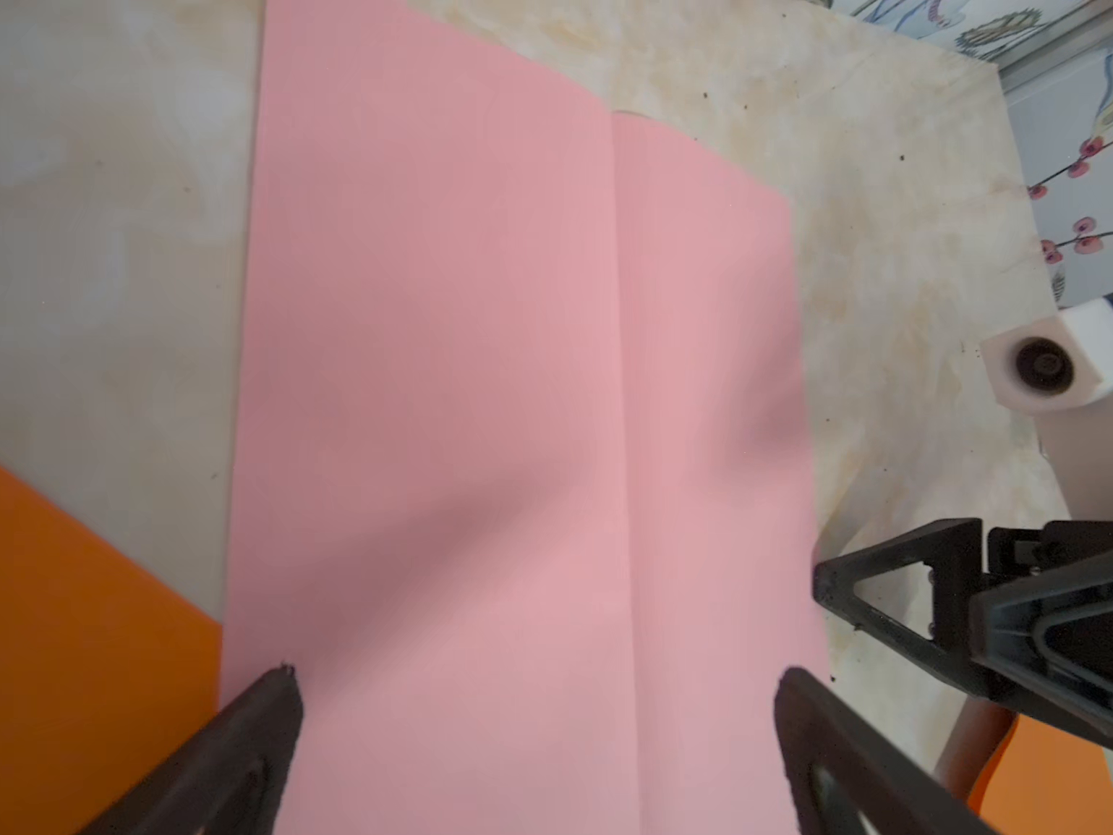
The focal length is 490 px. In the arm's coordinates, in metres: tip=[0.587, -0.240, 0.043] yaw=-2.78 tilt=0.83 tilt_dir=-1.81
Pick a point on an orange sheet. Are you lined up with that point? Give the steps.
Orange sheet: at (37, 664)
Going straight down, the gripper lands at: (480, 664)
Error right in the picture: about -0.080 m
Error up in the picture: about 0.010 m
Picture right, in the arm's axes = (cos(yaw), sin(yaw)) = (cos(-2.78), sin(-2.78)) = (-0.935, -0.354)
Picture up, in the arm's axes = (-sin(yaw), cos(yaw)) = (0.354, -0.935)
Move = error right * picture right + error up * picture up = -0.080 * (-0.935, -0.354) + 0.010 * (0.354, -0.935) = (0.078, 0.019) m
New position = tip + move = (0.587, -0.240) + (0.078, 0.019) = (0.665, -0.221) m
Distance to move = sqrt(0.078^2 + 0.019^2) = 0.080 m
Lined up (within 0.02 m)? 0.080 >= 0.02, so no
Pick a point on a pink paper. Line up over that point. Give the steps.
Pink paper: at (485, 540)
Going straight down, the gripper lands at: (480, 664)
Error right in the picture: about 0.001 m
Error up in the picture: about 0.028 m
Picture right, in the arm's axes = (cos(yaw), sin(yaw)) = (cos(-2.78), sin(-2.78)) = (-0.935, -0.354)
Picture up, in the arm's axes = (-sin(yaw), cos(yaw)) = (0.354, -0.935)
Move = error right * picture right + error up * picture up = 0.001 * (-0.935, -0.354) + 0.028 * (0.354, -0.935) = (0.009, -0.027) m
New position = tip + move = (0.587, -0.240) + (0.009, -0.027) = (0.596, -0.267) m
Distance to move = sqrt(0.009^2 + (-0.027)^2) = 0.028 m
Lined up before moving (within 0.02 m)? 0.028 >= 0.02, so no
